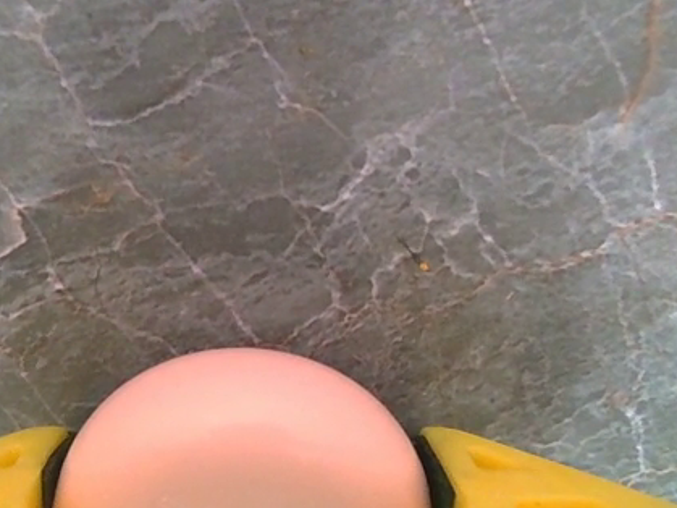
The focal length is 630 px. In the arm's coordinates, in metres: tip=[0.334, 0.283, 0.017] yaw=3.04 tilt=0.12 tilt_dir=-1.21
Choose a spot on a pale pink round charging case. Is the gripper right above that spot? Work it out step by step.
Pale pink round charging case: at (239, 481)
Where the gripper would land: (251, 459)
Gap right in the image: about 0.000 m
Gap up in the image: about 0.011 m (measured parallel to the ground, though from here the point appears below the landing spot)
Image right, in the arm's axes = (cos(yaw), sin(yaw)) = (cos(3.04), sin(3.04)) = (-0.995, 0.101)
Image up, in the arm's axes = (-sin(yaw), cos(yaw)) = (-0.101, -0.995)
Move = gap right * image right + gap up * image up = 0.000 * (-0.995, 0.101) + 0.011 * (-0.101, -0.995) = (-0.001, -0.011) m
Goal = tip + move = (0.334, 0.283) + (-0.001, -0.011) = (0.333, 0.272) m
Distance to move = sqrt((-0.001)^2 + (-0.011)^2) = 0.011 m
Lined up (within 0.02 m)? 0.011 < 0.02, so yes
